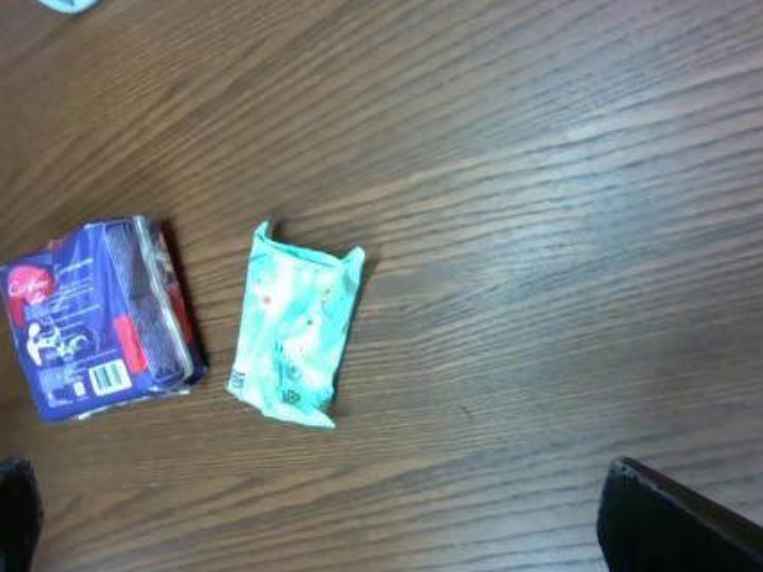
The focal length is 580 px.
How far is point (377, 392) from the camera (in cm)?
35.5
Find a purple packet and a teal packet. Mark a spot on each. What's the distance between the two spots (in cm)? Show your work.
Purple packet: at (93, 294), depth ≈ 38.1 cm
Teal packet: at (304, 281), depth ≈ 34.7 cm
Gap in the image plane ≈ 14.0 cm
Depth gap = 38.1 - 34.7 = 3.4 cm
Total distance = sqrt(gap in the image plane^2 + depth gap^2) = sqrt(14.0^2 + 3.4^2) = 14.4 cm
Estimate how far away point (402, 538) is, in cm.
35.2
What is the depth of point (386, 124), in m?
0.346
